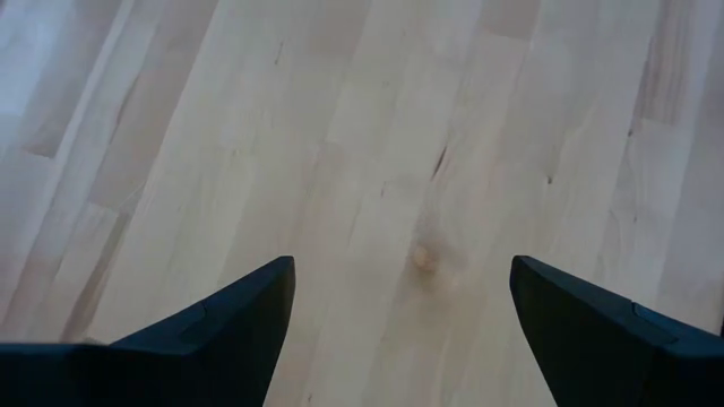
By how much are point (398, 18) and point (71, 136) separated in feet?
1.032

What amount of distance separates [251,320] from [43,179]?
0.369 m

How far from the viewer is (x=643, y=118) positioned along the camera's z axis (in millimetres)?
292

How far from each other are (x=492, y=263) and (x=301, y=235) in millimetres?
155

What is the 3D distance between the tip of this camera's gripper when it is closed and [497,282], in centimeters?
20.2

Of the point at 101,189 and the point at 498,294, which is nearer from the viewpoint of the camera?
the point at 498,294

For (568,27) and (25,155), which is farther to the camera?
(25,155)

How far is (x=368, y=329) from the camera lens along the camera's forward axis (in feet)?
0.944

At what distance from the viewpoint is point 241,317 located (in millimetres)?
72

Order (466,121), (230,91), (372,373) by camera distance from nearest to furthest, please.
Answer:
(372,373) → (466,121) → (230,91)

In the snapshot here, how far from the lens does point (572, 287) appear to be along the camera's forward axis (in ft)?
0.267

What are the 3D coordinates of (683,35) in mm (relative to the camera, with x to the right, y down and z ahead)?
(262, -141, 299)

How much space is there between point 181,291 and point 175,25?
0.797 feet

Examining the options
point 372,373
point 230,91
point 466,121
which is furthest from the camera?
point 230,91

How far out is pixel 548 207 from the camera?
0.289m

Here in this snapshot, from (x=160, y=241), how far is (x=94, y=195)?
0.077 m

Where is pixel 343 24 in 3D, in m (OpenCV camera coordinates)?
(-0.020, -0.163, 0.324)

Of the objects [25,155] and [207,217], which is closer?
[207,217]

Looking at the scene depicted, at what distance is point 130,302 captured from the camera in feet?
1.004

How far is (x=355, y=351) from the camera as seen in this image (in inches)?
11.28

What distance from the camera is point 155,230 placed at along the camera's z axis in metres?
0.313

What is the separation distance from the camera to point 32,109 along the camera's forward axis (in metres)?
0.338

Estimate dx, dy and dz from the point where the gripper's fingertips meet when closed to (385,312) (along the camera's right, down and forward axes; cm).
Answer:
(0.6, 6.4, 17.9)

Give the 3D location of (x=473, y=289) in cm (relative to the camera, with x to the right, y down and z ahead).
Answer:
(8.4, 6.5, 28.5)

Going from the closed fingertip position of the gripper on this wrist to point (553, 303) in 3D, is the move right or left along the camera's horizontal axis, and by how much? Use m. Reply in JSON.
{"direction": "right", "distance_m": 0.033}

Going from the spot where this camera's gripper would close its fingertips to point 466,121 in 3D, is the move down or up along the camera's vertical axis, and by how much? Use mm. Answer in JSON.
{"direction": "up", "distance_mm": 90}

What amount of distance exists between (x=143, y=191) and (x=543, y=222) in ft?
1.108
